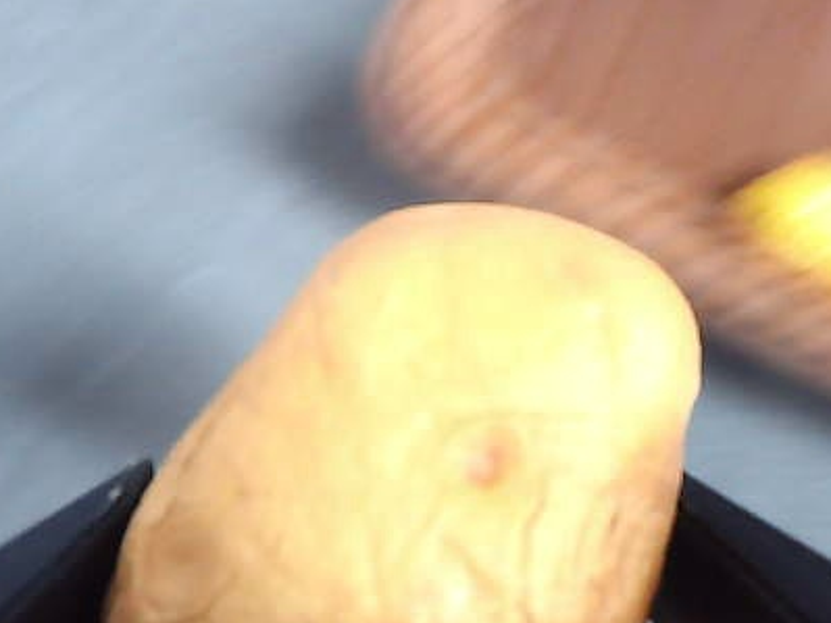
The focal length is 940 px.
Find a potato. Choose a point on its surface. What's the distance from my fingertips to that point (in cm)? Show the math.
Where the fingertips would meet: at (392, 488), depth ≈ 13.3 cm
Potato: at (409, 507), depth ≈ 8.8 cm
Forward = object depth − fingertip depth = 8.8 − 13.3 = -4.5 cm
Right of the fingertips ≈ 0.2 cm
Down from the fingertips ≈ -0.7 cm
Distance = √(forward² + right² + down²) = √((-4.5)² + 0.2² + (-0.7)²) = 4.6 cm
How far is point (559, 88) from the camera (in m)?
0.345
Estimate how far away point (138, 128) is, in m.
0.436
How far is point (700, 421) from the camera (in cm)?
38.3
